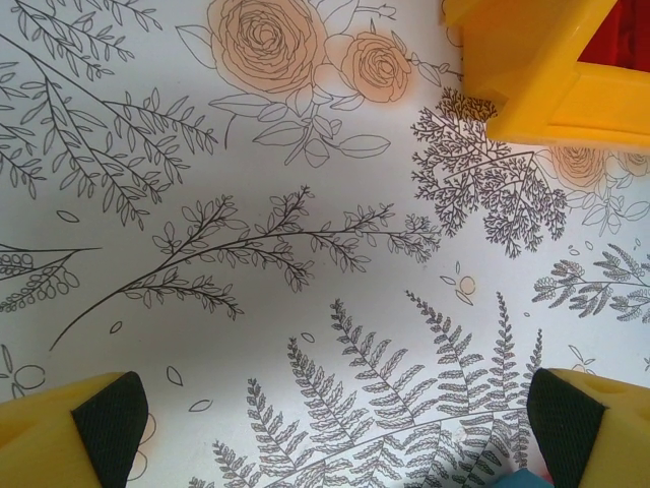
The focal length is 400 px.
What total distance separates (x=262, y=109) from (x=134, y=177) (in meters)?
0.046

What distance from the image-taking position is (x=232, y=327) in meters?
0.124

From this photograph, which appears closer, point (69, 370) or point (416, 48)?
point (69, 370)

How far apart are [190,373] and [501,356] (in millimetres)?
121

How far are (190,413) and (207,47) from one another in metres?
0.114

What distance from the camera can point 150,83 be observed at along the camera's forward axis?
0.389ft

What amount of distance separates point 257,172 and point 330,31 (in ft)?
0.193

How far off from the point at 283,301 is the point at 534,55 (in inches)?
4.31

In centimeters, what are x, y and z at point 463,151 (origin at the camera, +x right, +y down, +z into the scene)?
(5.4, -3.7, 15.9)

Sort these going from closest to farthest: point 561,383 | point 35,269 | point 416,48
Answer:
point 561,383 < point 35,269 < point 416,48

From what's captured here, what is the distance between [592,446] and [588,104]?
0.110 meters

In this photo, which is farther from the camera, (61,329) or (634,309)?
(634,309)

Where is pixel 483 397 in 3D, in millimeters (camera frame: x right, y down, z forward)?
(62, 61, 158)

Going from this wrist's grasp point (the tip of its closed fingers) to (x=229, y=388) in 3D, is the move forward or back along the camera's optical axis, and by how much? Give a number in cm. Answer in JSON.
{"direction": "forward", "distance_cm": 3.0}

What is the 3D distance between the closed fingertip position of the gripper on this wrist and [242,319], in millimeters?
45

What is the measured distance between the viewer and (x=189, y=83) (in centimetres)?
12.3

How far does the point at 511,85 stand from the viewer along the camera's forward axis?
13.2 centimetres

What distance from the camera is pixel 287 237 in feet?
0.433

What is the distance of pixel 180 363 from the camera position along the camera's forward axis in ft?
0.390

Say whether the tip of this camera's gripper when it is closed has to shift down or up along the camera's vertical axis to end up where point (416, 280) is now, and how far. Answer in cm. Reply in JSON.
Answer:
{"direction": "up", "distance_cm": 2.1}

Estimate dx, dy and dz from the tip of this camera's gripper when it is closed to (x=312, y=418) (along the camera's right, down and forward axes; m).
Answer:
(-0.007, 0.024, 0.039)

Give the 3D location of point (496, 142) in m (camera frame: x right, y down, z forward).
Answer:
(0.070, -0.043, 0.165)

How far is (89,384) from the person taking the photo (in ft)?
0.273

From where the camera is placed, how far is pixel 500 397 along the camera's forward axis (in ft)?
0.528

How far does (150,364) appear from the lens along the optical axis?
116mm

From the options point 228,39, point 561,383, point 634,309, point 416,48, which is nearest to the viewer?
point 561,383
